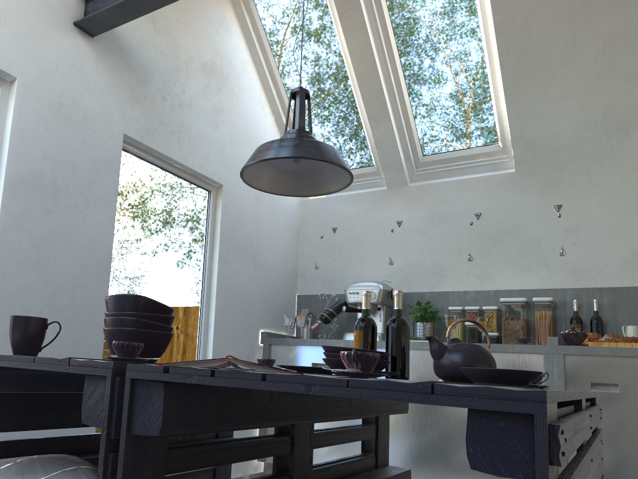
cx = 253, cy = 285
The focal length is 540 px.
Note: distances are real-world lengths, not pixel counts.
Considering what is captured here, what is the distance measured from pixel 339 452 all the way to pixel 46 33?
3.16 meters

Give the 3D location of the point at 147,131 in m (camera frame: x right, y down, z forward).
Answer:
(-0.64, -0.96, 3.40)

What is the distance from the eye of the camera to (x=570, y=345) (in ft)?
10.4

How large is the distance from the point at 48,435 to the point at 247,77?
3.08 m

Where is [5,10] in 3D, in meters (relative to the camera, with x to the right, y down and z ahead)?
(-1.17, -1.33, 2.63)

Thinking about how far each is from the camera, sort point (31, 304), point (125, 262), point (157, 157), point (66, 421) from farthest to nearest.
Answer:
point (157, 157), point (125, 262), point (31, 304), point (66, 421)

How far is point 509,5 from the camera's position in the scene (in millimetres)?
3395

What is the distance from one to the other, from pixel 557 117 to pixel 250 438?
133 inches

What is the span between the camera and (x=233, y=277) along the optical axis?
4.09 metres

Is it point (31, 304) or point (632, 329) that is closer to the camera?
point (31, 304)

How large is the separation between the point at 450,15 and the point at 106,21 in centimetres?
233

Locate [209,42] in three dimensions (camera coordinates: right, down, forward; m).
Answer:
(-0.29, -1.77, 3.96)

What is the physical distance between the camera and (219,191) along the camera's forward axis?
13.3ft

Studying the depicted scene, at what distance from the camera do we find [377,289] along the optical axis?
4057mm

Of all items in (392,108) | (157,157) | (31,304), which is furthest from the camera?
(392,108)

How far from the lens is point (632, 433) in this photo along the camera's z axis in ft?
9.69

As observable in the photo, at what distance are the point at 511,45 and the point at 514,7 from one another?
0.74 feet

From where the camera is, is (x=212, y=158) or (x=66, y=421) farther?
(x=212, y=158)

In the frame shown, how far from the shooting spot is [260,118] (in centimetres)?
450

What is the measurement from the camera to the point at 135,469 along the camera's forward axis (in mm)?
1113

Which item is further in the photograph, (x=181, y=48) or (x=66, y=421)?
(x=181, y=48)

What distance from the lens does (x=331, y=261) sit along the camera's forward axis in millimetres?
4745

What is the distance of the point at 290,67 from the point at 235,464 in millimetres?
3166
